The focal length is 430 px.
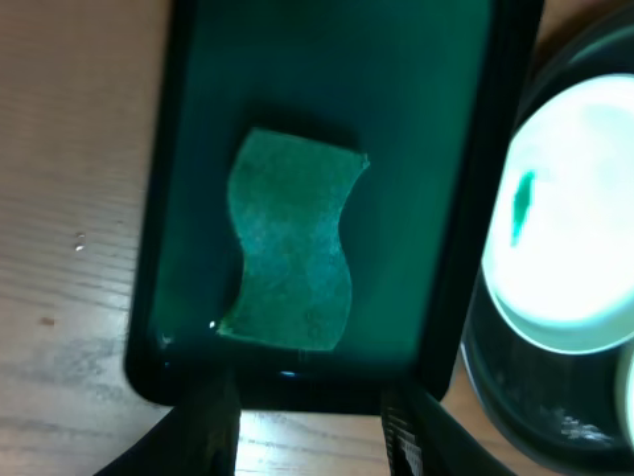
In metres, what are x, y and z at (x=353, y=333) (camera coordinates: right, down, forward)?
(0.024, 0.062, 0.279)

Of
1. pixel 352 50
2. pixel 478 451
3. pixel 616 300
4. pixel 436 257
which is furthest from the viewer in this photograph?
pixel 616 300

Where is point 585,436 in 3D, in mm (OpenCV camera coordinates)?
(211, 156, 335)

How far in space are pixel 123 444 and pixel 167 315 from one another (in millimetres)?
89

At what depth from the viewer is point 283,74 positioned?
0.793 feet

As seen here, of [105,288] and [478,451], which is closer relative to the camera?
[478,451]

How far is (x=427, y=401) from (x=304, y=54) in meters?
0.21

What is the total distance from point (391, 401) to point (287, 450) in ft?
0.76

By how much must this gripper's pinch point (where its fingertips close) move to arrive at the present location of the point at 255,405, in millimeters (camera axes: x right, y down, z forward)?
(-32, 61, 147)

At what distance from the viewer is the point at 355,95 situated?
0.832 ft

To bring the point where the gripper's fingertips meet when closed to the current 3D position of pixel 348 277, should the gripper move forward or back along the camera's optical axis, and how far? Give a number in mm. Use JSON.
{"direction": "forward", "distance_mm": 152}

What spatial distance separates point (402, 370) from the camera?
29.2 cm

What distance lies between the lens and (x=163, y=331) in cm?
24.9

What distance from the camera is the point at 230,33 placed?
0.759 ft

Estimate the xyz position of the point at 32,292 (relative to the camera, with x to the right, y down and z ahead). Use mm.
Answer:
(-157, 30, 233)

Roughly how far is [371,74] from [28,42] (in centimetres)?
18.3

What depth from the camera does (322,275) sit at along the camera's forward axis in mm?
241

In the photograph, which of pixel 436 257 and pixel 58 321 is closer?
pixel 58 321

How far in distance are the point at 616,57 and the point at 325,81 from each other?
20.2cm

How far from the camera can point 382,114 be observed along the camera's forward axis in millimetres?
259

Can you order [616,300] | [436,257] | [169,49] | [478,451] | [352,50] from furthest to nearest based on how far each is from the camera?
1. [616,300]
2. [436,257]
3. [352,50]
4. [169,49]
5. [478,451]

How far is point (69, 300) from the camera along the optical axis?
0.24 m

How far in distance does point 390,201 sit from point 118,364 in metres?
0.19

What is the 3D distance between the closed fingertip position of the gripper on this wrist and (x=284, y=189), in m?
0.15

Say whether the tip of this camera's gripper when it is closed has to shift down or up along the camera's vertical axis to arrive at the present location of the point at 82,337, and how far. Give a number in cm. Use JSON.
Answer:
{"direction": "down", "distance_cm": 2.3}

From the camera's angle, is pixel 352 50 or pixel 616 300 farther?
pixel 616 300

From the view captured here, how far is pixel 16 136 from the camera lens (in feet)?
0.71
